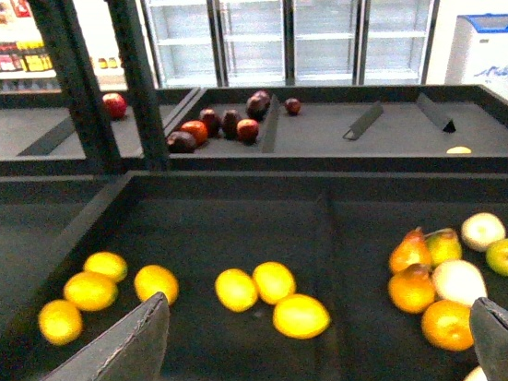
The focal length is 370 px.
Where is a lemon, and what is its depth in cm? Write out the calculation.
Location: (300, 316)
Edges: (281, 299), (318, 335)
Size in pixels = √((318 - 281)² + (335 - 299)²) = 52 px
Real size ≈ 8.0 cm
Depth = focal length · real size / size in pixels = 370 · 8.0 / 52 = 56.9 cm
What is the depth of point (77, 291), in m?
0.617
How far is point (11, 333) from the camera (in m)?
0.548
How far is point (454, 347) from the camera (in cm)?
52.9
